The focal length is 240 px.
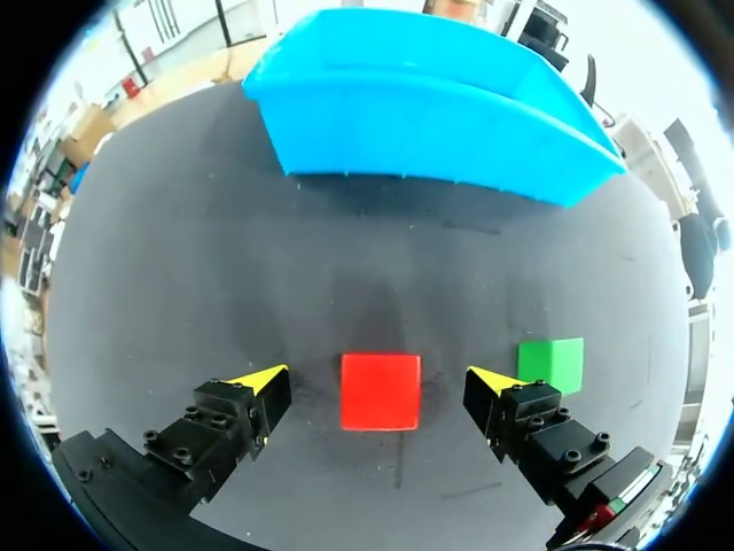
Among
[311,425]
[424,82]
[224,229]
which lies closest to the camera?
[424,82]

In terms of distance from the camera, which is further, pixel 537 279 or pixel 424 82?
pixel 537 279

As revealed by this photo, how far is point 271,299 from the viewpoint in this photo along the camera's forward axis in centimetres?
11.5

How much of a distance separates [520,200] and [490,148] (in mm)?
59

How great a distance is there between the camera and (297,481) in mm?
91

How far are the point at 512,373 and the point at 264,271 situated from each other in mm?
148

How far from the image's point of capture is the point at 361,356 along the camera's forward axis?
0.280 feet

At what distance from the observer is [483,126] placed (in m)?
0.091

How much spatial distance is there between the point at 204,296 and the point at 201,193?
74 mm

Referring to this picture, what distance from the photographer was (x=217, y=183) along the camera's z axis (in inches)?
5.03

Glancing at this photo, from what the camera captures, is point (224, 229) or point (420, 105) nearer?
point (420, 105)

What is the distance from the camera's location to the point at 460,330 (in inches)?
4.68

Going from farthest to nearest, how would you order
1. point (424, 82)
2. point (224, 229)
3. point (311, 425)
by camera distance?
1. point (224, 229)
2. point (311, 425)
3. point (424, 82)

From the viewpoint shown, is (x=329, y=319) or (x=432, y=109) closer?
(x=432, y=109)

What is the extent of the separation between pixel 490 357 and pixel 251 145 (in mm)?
208

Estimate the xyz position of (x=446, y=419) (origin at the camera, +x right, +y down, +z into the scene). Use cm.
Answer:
(3.6, 7.2, 10.7)

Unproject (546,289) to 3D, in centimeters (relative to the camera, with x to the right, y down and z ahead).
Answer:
(11.1, 0.6, 13.0)

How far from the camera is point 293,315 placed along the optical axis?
0.114m

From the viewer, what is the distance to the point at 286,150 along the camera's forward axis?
4.42 inches

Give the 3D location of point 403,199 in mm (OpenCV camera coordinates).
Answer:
(15, -48, 135)

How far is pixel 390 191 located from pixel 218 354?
13.4cm

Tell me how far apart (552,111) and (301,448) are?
313mm

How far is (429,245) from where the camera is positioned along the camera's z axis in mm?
129
